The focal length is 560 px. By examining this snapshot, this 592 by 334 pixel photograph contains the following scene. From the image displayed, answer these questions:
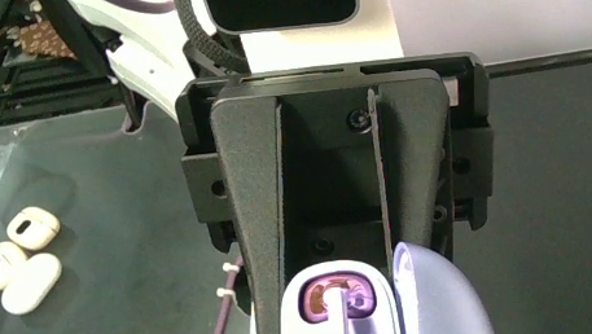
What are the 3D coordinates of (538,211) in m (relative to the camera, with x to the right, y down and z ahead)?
(0.248, 0.046, 0.548)

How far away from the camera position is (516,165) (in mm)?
589

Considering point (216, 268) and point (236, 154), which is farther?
point (216, 268)

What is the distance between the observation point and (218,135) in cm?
16.0

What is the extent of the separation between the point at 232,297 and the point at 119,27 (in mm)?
276

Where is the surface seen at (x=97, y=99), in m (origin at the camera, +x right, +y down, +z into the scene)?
(-0.270, -0.094, 0.814)

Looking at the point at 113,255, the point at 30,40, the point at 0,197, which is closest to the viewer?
the point at 113,255

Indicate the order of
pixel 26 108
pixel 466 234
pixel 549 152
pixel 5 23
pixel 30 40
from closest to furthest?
pixel 466 234 → pixel 549 152 → pixel 26 108 → pixel 30 40 → pixel 5 23

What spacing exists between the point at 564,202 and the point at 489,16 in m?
0.276

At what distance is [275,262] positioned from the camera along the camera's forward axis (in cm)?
14.1

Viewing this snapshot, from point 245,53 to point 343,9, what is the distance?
4.1cm

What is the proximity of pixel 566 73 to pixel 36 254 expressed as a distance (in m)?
0.653

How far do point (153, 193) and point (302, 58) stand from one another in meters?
0.538

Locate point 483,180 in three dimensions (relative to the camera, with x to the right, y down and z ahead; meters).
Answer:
(0.063, 0.005, 0.182)

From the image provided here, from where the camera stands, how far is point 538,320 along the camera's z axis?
1.577ft

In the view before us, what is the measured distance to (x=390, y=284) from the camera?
0.133 metres

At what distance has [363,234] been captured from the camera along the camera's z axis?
6.33 inches

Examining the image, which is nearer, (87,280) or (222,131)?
(222,131)

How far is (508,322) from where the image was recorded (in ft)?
1.596

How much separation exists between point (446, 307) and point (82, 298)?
1.885ft

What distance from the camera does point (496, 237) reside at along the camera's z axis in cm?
54.2

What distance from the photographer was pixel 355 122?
16.1 cm

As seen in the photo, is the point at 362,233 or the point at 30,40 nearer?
the point at 362,233
